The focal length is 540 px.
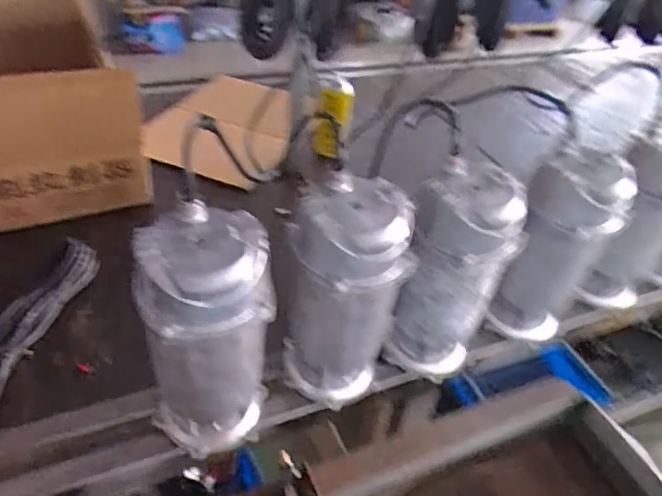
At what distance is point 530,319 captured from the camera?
2.825 ft

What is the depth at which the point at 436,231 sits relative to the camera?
0.646 m

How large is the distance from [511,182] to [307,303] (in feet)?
0.927

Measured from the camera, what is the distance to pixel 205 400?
61.9 cm

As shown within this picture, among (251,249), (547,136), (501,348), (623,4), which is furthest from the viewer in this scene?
(547,136)

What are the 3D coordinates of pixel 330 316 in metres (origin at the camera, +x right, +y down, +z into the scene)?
(0.000, 0.079, 0.626)

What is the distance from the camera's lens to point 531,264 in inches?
32.24

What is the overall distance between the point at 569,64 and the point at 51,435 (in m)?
1.597

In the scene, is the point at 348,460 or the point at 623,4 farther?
the point at 623,4

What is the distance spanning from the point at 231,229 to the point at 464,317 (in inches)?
14.04

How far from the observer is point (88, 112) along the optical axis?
2.801 ft

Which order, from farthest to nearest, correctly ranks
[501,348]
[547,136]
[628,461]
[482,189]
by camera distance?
[547,136] > [501,348] > [628,461] > [482,189]

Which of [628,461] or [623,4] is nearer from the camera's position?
[628,461]

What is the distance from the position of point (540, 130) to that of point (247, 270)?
37.19 inches

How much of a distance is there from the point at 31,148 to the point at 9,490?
520 millimetres

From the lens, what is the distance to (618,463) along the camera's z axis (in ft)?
2.430

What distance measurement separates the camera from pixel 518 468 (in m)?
0.773

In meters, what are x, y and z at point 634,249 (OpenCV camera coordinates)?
(0.484, 0.003, 0.866)

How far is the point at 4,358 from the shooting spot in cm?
71.7

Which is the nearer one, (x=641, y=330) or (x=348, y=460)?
(x=348, y=460)

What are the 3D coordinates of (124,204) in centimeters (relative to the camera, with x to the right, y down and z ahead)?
(-40.1, -8.4, 105.7)

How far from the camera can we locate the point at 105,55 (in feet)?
3.165

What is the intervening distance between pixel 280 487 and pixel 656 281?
0.787m
